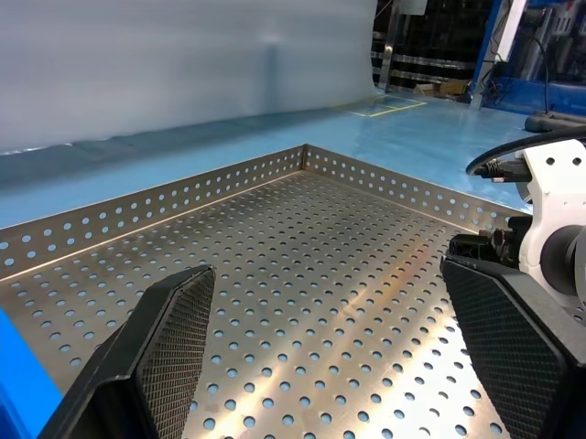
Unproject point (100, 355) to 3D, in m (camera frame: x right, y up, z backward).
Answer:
(-0.034, -0.024, -0.064)

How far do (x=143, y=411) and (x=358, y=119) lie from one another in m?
0.865

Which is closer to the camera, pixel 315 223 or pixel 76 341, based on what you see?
pixel 76 341

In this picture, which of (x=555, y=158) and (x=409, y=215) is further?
(x=409, y=215)

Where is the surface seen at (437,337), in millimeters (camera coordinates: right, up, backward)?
(104, -84, -259)

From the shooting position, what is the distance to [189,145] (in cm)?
59.0

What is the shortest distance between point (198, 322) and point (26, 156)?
0.539 meters

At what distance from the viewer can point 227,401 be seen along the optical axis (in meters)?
0.202

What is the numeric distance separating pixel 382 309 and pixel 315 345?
6.8cm

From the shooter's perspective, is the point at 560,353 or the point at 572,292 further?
the point at 572,292

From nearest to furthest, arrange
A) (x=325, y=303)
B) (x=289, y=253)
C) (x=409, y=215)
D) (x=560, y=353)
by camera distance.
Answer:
1. (x=560, y=353)
2. (x=325, y=303)
3. (x=289, y=253)
4. (x=409, y=215)

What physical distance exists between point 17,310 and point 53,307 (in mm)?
22

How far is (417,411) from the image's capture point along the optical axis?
0.678 feet

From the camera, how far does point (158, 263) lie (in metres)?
0.306

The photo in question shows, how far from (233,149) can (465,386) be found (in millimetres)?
481

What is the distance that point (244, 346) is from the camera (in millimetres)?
237

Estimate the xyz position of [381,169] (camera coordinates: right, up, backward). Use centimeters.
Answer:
(11.2, 6.6, -45.9)

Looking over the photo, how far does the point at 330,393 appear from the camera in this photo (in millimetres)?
212

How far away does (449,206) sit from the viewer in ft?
1.368

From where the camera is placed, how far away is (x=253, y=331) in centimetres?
24.9

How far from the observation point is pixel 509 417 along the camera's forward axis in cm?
7.4

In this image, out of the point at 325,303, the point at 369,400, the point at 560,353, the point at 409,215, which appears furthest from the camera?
the point at 409,215

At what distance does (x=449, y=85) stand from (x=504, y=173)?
4.323 feet
